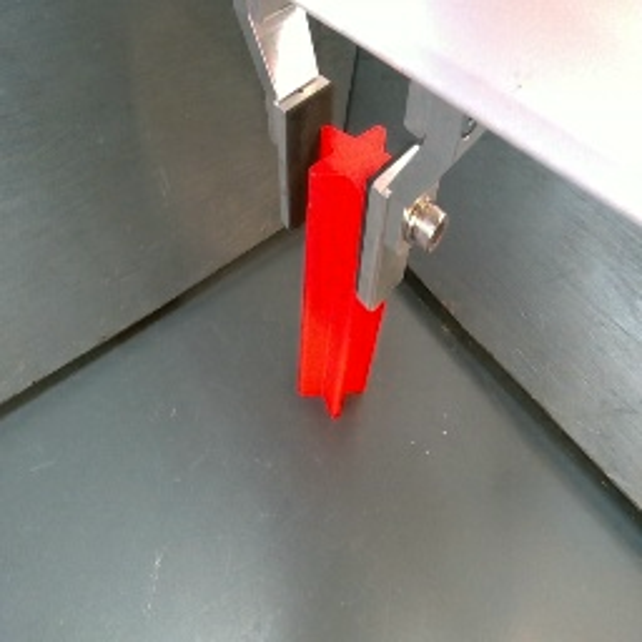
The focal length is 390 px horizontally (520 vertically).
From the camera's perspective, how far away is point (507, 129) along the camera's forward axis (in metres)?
0.068

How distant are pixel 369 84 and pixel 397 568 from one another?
0.727 ft

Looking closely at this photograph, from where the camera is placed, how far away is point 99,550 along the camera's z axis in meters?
0.163

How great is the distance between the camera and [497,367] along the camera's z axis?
0.211 meters

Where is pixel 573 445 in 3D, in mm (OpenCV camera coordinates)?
(127, 44, 190)

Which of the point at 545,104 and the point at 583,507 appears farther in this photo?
the point at 583,507

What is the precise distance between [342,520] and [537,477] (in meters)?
0.098

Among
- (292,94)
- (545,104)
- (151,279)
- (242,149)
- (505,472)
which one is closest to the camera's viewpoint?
(545,104)

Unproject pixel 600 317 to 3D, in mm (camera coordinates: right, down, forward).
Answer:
(137, -2, 186)

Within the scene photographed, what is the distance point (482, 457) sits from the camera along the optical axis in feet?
0.633

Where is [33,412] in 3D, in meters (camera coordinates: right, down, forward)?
(-0.136, 0.032, 0.189)

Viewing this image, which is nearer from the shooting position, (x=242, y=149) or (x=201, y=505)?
(x=201, y=505)

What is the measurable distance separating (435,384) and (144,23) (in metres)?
0.209

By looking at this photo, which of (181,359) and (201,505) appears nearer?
(201,505)

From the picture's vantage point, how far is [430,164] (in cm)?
10.0

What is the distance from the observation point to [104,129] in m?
0.195

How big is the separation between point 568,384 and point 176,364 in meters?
0.197

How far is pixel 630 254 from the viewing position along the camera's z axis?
0.182 meters

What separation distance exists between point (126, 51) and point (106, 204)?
0.059 meters

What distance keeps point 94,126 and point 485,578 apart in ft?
0.790

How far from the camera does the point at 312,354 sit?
0.182 metres

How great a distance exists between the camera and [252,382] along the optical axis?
0.205 m

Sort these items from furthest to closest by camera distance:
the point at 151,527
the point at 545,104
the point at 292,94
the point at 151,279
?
the point at 151,279 > the point at 151,527 > the point at 292,94 > the point at 545,104
